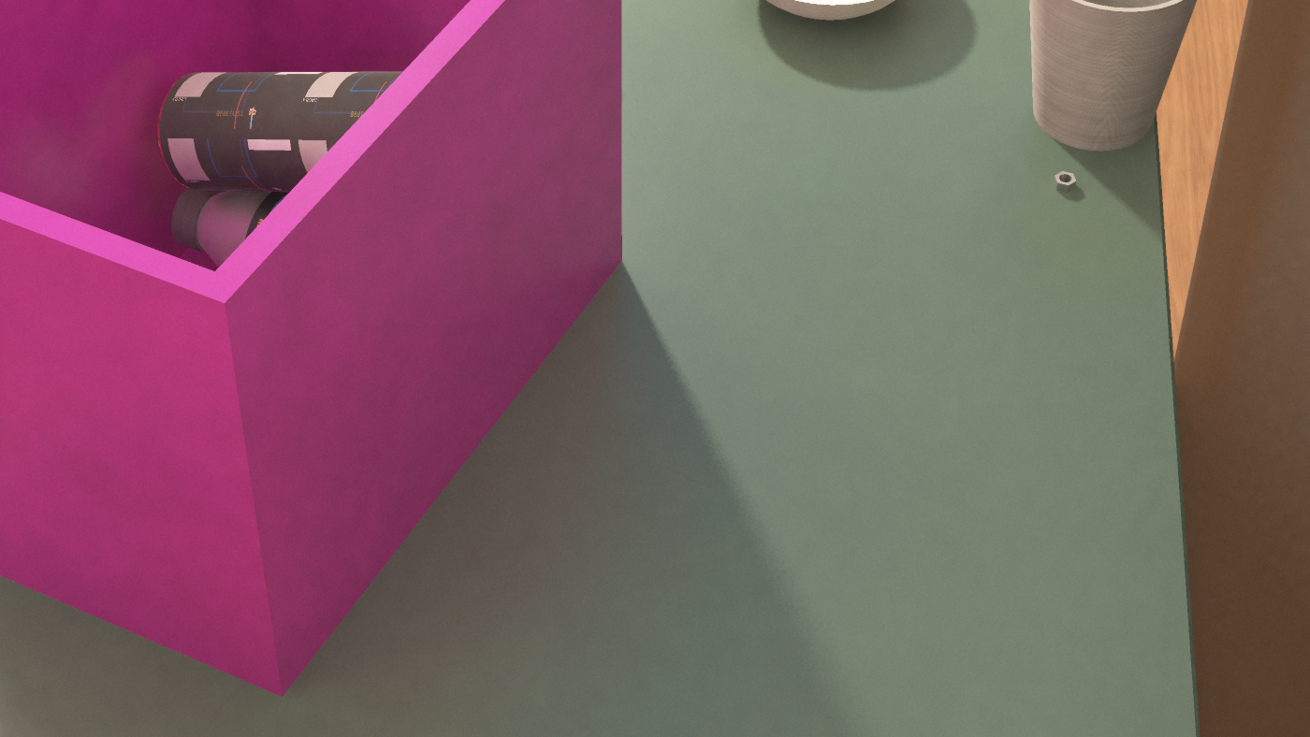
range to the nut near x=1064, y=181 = 1.30 m
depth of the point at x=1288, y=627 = 1.58 m
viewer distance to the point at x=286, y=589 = 1.04 m
